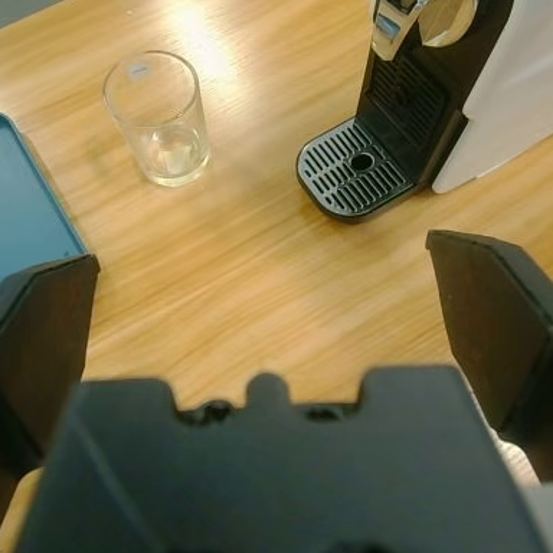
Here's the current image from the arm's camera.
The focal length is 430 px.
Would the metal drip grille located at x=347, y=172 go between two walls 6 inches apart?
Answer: Yes
